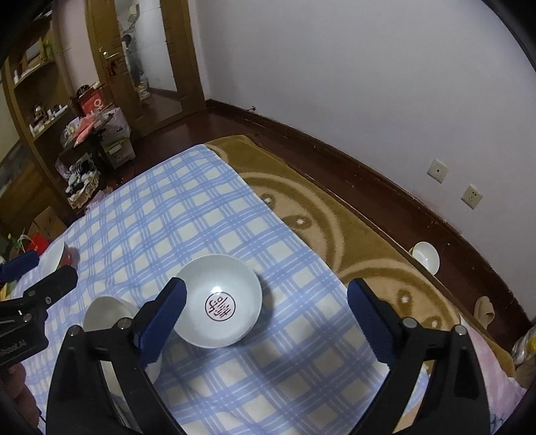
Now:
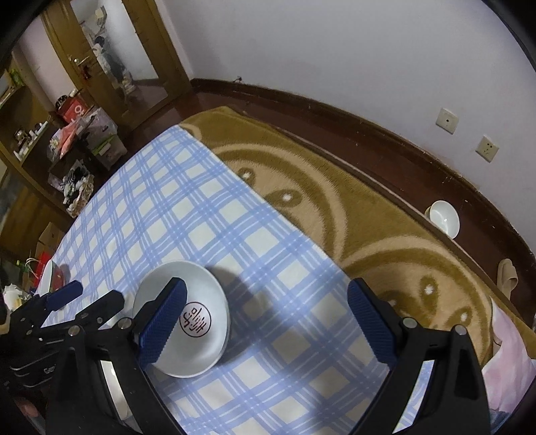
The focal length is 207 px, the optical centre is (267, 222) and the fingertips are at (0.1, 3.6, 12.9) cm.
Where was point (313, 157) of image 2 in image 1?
[322, 194]
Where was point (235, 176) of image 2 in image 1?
[259, 199]
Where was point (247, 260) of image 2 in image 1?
[268, 263]
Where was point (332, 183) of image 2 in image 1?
[335, 215]
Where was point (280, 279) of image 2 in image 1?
[294, 279]
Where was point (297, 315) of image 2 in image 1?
[305, 307]
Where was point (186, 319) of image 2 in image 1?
[212, 306]
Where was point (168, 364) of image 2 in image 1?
[197, 339]
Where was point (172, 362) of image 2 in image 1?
[200, 338]
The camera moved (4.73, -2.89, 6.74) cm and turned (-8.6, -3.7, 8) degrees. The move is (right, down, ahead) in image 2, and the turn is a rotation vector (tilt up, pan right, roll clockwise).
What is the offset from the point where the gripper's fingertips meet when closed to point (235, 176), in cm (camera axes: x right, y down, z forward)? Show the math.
Same point in image 1: (259, 199)
Lens distortion: small
Without the rotation = (259, 199) rotated by (8.6, 3.7, -8) degrees = (267, 167)
Parallax in x = 267 - 235 = 32 px
Pixels from centre = 267 - 267 = 0 px
Depth = (focal length * move right - pixels from centre * move ahead) / parallax = (207 * 4.73 - 0 * 6.74) / 32 = (979.11 - 0) / 32 = 979.11 / 32 = 30.6 cm
Right of the camera ~ -4.9 cm
Down from the camera ~ -7.0 cm
Offset = (right, down, depth) - fingertips = (-4.9, -7.0, 30.6) - (0.1, 3.6, 12.9) = (-5.0, -10.6, 17.7) cm
Between the fingers? no
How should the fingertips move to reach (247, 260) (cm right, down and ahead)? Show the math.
Same point in image 1: (268, 263)
Lens distortion: small
Without the rotation = (268, 263) rotated by (8.6, 3.7, -8) degrees = (285, 230)
Parallax in x = 285 - 247 = 38 px
Pixels from centre = 285 - 267 = 18 px
Depth = (focal length * move right - pixels from centre * move ahead) / parallax = (207 * 4.73 - 18 * 6.74) / 38 = (979.11 - 121.32) / 38 = 857.79 / 38 = 22.6 cm
Right of the camera = (x - centre x) * depth / focal length = (247 - 267) * 22.6 / 207 = -2.2 cm
Down from the camera = (y - centre y) * depth / focal length = (260 - 222) * 22.6 / 207 = 4.1 cm
Offset = (right, down, depth) - fingertips = (-2.2, 4.1, 22.6) - (0.1, 3.6, 12.9) = (-2.3, 0.5, 9.7) cm
Between the fingers? no
